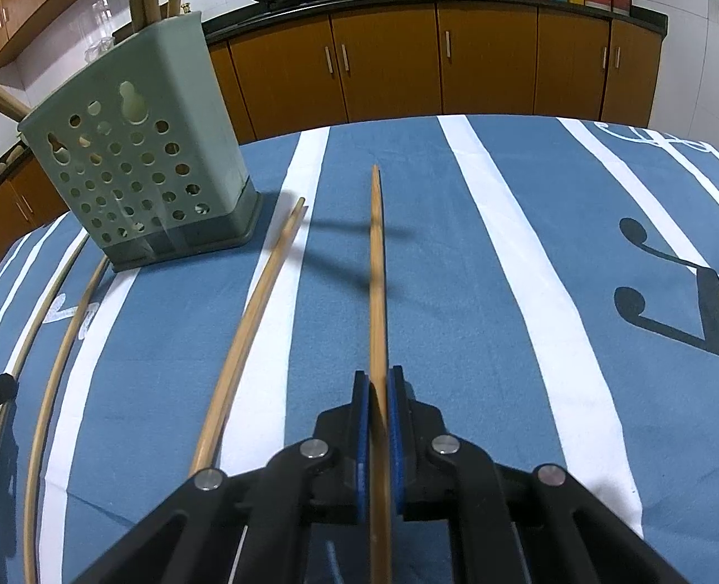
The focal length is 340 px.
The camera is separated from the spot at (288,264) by one hundred eighty-five millimetres.
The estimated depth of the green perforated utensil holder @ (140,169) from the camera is one hundred fifty-seven millimetres.
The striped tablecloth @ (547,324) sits one hundred thirty-four millimetres from the camera.
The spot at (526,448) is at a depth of one hundred three millimetres.
